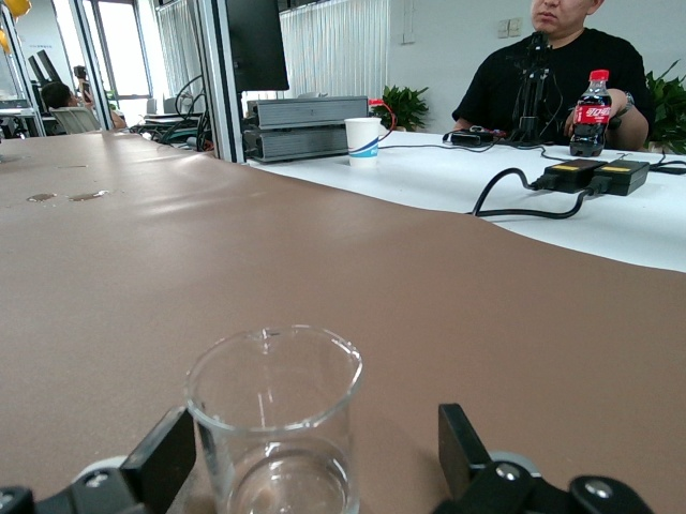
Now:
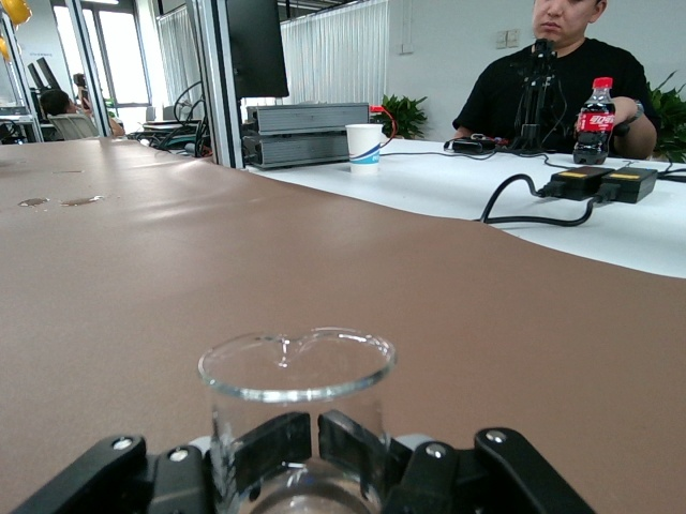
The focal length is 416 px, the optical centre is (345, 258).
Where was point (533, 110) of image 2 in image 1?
[531, 102]
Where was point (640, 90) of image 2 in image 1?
[637, 81]
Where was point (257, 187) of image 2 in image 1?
[258, 182]
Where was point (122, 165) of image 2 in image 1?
[126, 159]
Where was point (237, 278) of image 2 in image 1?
[238, 270]
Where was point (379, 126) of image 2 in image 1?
[378, 120]
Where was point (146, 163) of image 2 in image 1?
[148, 157]
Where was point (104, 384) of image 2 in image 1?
[118, 368]
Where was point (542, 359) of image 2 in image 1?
[520, 344]
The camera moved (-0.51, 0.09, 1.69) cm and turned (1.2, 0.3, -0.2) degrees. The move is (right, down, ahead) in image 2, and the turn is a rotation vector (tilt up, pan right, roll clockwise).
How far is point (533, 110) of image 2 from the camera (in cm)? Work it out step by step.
Match in image 1: (531, 102)
Lens distortion: small
Without the rotation = (531, 102) rotated by (-1.2, -0.3, 0.2) degrees = (528, 113)
Parallax in x = 528 - 533 = -5 px, too small to triangulate
Depth ≈ 97.8 cm
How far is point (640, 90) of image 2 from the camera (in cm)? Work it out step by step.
Match in image 1: (637, 81)
Lens distortion: small
Without the rotation = (637, 81) rotated by (-1.2, -0.3, 0.2) degrees = (632, 93)
Parallax in x = 632 - 640 = -8 px, too small to triangulate
Depth ≈ 107.2 cm
